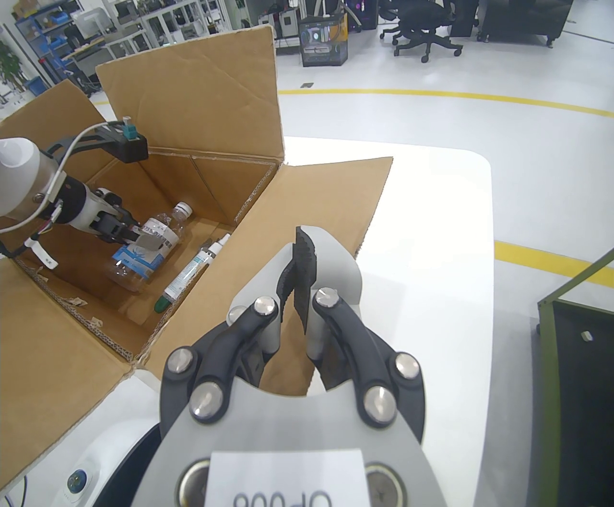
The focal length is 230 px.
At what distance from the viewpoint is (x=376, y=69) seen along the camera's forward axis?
2210 millimetres

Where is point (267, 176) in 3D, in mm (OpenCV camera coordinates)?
(-39, -82, 276)

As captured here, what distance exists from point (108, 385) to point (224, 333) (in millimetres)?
142

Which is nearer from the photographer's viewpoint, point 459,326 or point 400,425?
point 400,425

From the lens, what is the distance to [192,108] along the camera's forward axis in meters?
0.273

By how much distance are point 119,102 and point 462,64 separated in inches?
112.92

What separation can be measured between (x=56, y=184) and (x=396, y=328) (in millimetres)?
418

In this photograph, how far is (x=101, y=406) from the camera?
0.307 meters

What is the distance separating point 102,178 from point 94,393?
0.348 m

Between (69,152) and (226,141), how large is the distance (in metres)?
0.171

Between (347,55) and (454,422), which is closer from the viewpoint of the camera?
(454,422)

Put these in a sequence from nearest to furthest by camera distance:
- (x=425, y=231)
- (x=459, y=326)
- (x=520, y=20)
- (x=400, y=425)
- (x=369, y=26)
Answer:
(x=400, y=425) → (x=459, y=326) → (x=425, y=231) → (x=520, y=20) → (x=369, y=26)

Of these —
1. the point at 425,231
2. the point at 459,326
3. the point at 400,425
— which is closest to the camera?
the point at 400,425

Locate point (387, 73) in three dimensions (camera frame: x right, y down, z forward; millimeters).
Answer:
(844, -1655, 2129)

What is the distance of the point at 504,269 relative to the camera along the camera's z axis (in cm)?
90.2

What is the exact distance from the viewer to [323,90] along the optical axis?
2.144 metres

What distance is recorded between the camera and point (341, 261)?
0.321 feet

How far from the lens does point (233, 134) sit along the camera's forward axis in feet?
0.904

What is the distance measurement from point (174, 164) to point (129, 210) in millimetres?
139

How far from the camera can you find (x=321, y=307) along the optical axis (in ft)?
0.257

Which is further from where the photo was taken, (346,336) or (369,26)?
(369,26)

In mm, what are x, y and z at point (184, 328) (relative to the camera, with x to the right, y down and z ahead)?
(-88, 64, 175)

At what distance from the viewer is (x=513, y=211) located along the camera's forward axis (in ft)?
3.433
